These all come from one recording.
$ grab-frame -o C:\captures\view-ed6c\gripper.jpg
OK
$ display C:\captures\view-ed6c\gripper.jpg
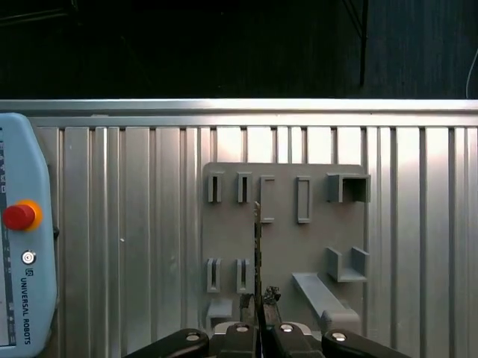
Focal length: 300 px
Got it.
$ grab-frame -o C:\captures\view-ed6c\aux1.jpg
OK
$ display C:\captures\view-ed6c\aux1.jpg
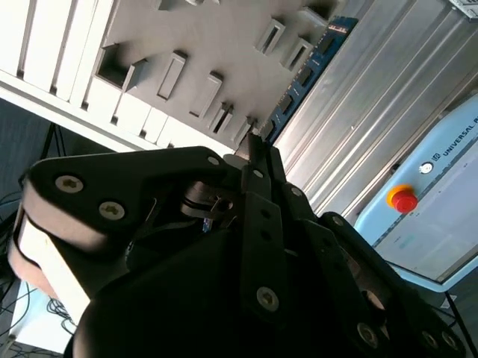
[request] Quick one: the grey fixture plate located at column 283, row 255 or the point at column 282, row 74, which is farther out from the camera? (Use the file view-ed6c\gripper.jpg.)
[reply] the point at column 282, row 74
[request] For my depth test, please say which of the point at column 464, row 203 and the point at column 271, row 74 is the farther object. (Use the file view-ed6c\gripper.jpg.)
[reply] the point at column 271, row 74
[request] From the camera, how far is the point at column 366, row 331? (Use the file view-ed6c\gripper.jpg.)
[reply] 38.8 centimetres
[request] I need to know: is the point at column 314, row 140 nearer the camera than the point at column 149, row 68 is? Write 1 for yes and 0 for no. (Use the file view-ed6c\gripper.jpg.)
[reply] 1
